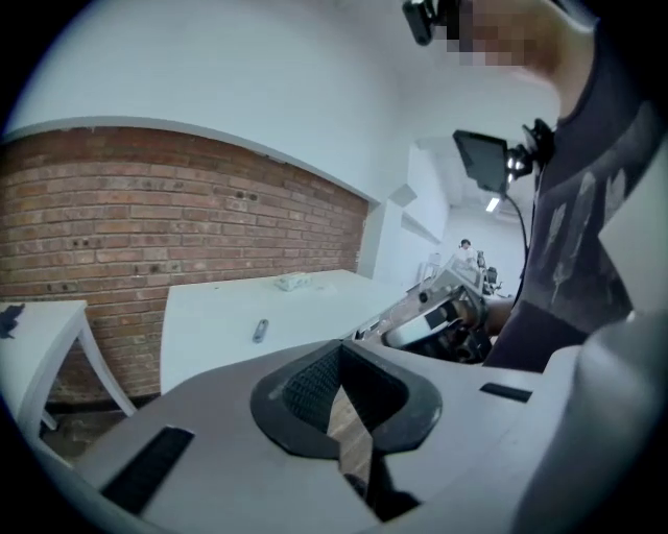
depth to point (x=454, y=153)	212.9cm
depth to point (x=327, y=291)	79.7cm
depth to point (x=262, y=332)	39.3cm
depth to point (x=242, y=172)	62.6cm
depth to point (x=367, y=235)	143.5cm
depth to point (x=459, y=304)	17.6cm
